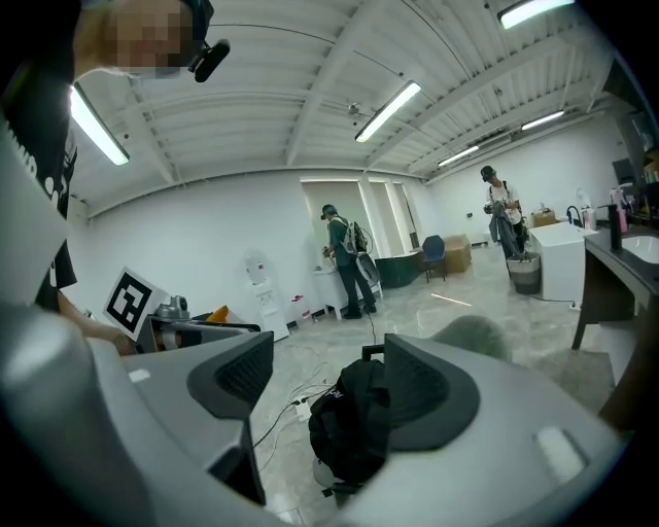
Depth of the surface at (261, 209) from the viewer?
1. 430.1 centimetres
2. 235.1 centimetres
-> 2
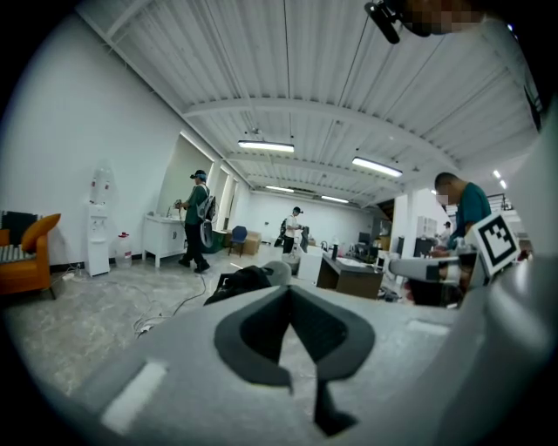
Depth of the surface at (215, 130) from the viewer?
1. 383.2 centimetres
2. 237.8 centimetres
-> 2
